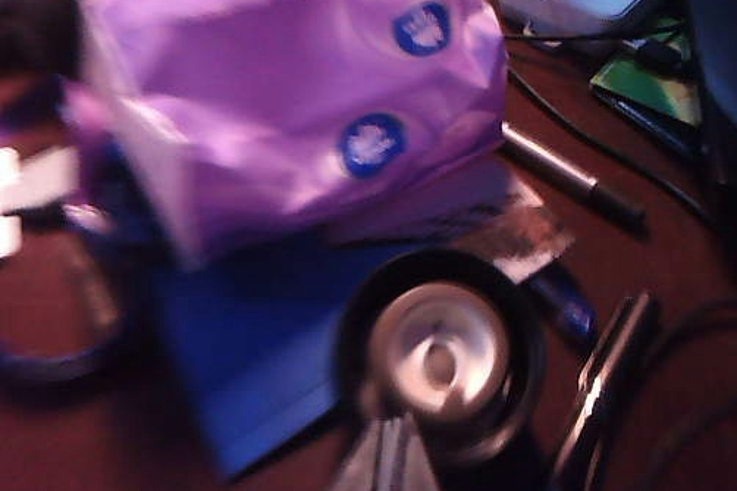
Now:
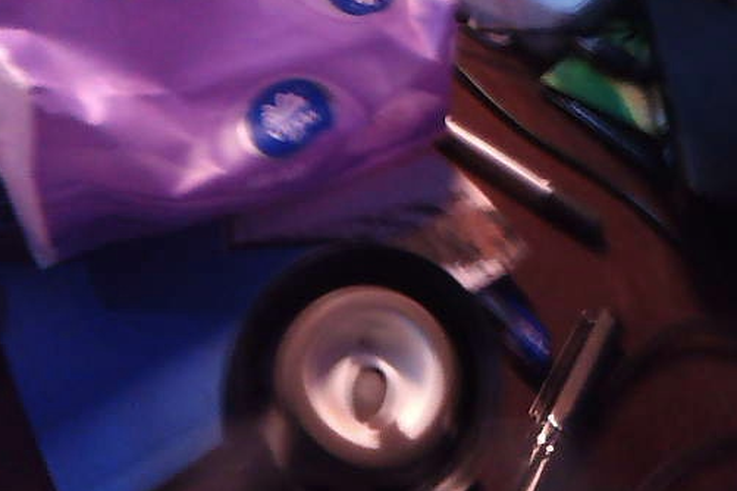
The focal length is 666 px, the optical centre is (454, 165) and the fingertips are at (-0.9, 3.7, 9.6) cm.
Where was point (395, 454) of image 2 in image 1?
[461, 413]
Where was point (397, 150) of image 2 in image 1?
[460, 161]
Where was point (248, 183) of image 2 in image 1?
[341, 199]
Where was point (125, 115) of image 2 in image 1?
[246, 155]
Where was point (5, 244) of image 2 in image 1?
[155, 254]
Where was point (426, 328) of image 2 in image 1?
[485, 316]
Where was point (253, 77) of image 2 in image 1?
[341, 114]
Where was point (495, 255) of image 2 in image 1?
[546, 248]
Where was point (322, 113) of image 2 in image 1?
[396, 139]
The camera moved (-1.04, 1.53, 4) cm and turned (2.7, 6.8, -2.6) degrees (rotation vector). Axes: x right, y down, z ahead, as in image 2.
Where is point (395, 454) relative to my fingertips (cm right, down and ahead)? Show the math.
Match in image 1: (461, 413)
Lens distortion: small
Corrected for the turn = (461, 413) rotated by (-2.7, -6.8, 2.6) degrees = (369, 450)
Shift in x = 369 - 395 = -26 px
Pixels from centre = 369 - 454 = -85 px
Depth = (focal length × move right - pixels from centre × move ahead) / shift = (666 × (-1.04) - (-85) × 4) / (-26) = (-692.64 - (-340)) / (-26) = -352.64 / (-26) = 13.6 cm
Right of the camera = (x - centre x) × depth / focal length = (395 - 454) × 13.6 / 666 = -1.2 cm
Down from the camera = (y - centre y) × depth / focal length = (454 - 165) × 13.6 / 666 = 5.9 cm
Offset = (right, down, depth) - fingertips = (-1.2, 5.9, 13.6) - (-0.9, 3.7, 9.6) = (-0.3, 2.2, 4.0) cm
If I closed now, would that point be between the fingertips? no
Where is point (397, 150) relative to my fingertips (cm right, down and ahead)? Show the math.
Match in image 1: (460, 161)
Lens distortion: small
Corrected for the turn = (460, 161) rotated by (-2.7, -6.8, 2.6) degrees = (380, 191)
Shift in y = 191 - 150 = 41 px
Pixels from centre = 191 - 165 = 26 px
Depth = (focal length × move down - pixels from centre × move ahead) / shift = (666 × 1.53 - 26 × 4) / 41 = (1018.98 - 104) / 41 = 914.98 / 41 = 22.3 cm
Right of the camera = (x - centre x) × depth / focal length = (397 - 454) × 22.3 / 666 = -1.9 cm
Down from the camera = (y - centre y) × depth / focal length = (150 - 165) × 22.3 / 666 = -0.5 cm
Offset = (right, down, depth) - fingertips = (-1.9, -0.5, 22.3) - (-0.9, 3.7, 9.6) = (-1.0, -4.2, 12.7) cm
If I closed now, would that point be between the fingertips? no
